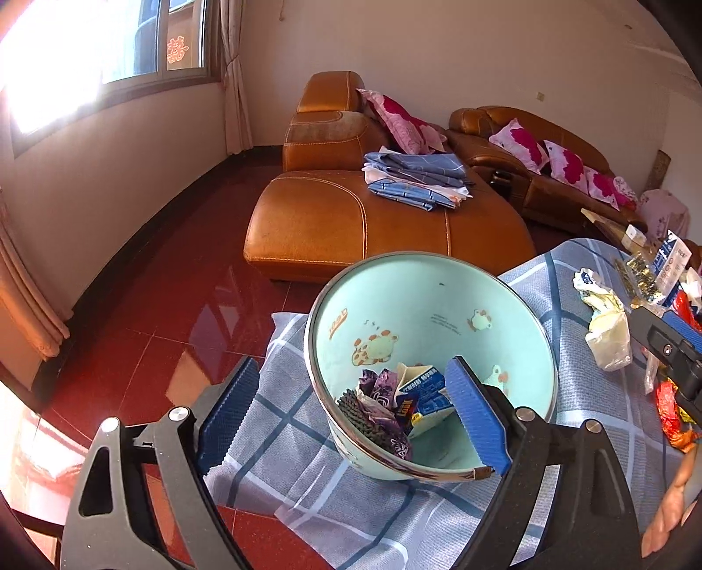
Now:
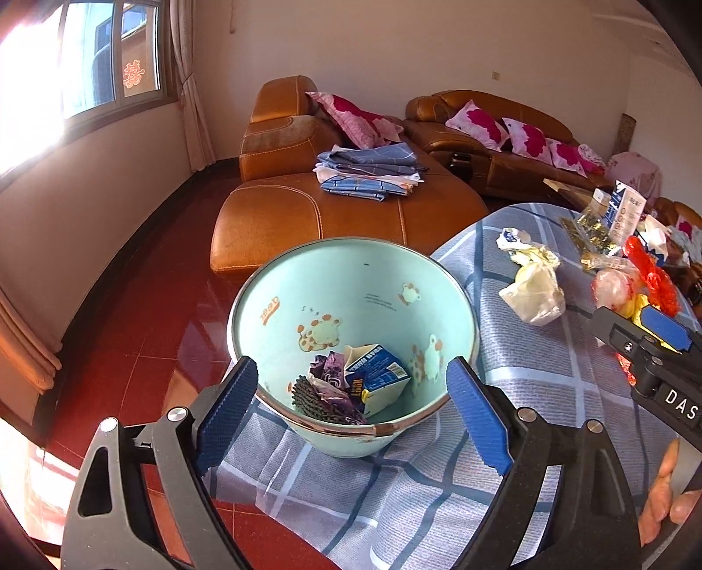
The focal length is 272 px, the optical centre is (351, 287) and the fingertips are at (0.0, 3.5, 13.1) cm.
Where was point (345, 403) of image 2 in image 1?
[393, 424]
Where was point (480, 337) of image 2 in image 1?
[558, 378]
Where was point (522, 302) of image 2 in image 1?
[603, 349]
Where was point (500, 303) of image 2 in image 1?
[577, 345]
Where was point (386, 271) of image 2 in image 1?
[460, 294]
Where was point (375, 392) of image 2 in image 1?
[427, 416]
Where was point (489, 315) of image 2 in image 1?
[568, 356]
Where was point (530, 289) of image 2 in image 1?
[612, 337]
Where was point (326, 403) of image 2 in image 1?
[373, 422]
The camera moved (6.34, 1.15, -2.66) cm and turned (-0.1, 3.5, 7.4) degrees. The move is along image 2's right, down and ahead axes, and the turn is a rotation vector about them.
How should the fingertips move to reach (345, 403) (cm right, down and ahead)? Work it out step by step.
In image 1: (393, 424)
Lens distortion: too large to triangulate
Estimated depth ≈ 33.7 cm
Right of the camera ≈ -0.7 cm
Down from the camera ≈ 15.3 cm
Offset = (right, down, depth) − fingertips = (-0.7, 15.3, 33.7) − (0.0, 3.5, 13.1) = (-0.7, 11.8, 20.6) cm
Between the fingers? no
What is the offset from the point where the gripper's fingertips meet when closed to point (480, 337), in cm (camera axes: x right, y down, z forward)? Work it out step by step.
In image 1: (558, 378)
Lens distortion: too large to triangulate
Estimated depth ≈ 20.9 cm
Right of the camera ≈ 10.9 cm
Down from the camera ≈ 4.2 cm
Offset = (right, down, depth) − fingertips = (10.9, 4.2, 20.9) − (0.0, 3.5, 13.1) = (10.9, 0.7, 7.8) cm
Between the fingers? no
